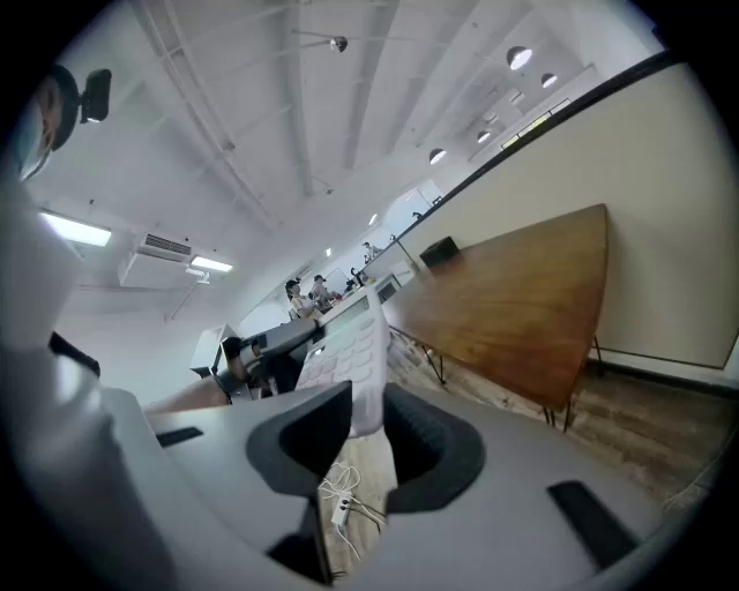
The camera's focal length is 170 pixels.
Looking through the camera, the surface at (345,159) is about 137.8in away.
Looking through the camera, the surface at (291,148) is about 92.6in away.
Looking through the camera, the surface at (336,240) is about 191.1in away.
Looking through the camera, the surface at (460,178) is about 191.9in away.
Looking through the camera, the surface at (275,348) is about 7.4in away.
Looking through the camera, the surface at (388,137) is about 137.9in away.
